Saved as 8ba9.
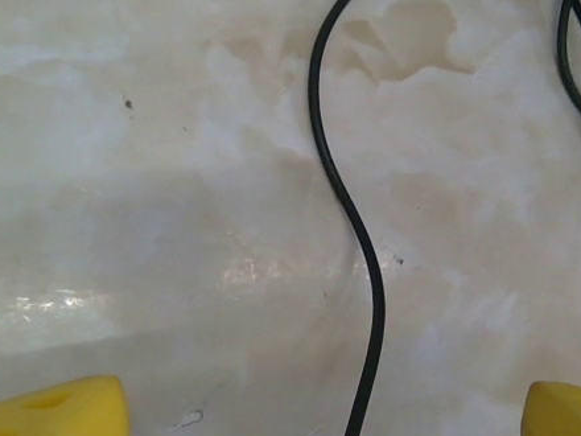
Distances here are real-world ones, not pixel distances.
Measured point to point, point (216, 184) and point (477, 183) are 8.2 centimetres apart.
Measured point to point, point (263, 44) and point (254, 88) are 1.4 centimetres apart.
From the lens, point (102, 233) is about 13.6 centimetres away.
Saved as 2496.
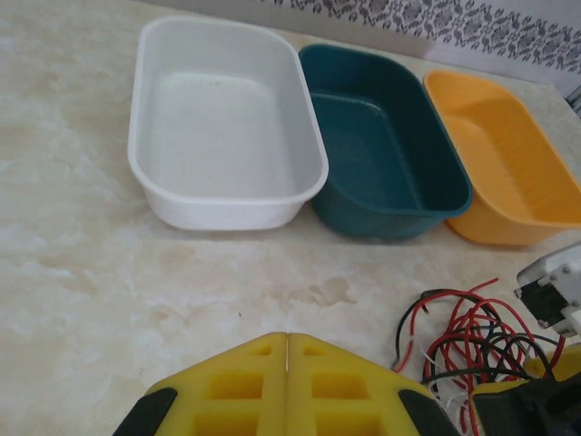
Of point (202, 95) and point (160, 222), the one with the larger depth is point (202, 95).
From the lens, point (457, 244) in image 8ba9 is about 15.9 centimetres away.
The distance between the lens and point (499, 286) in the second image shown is 38.4 centimetres.
